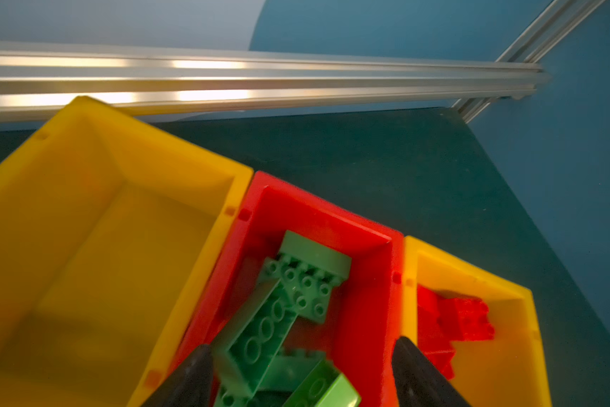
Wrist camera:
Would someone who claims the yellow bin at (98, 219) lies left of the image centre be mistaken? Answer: No
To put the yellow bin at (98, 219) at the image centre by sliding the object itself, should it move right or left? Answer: Right
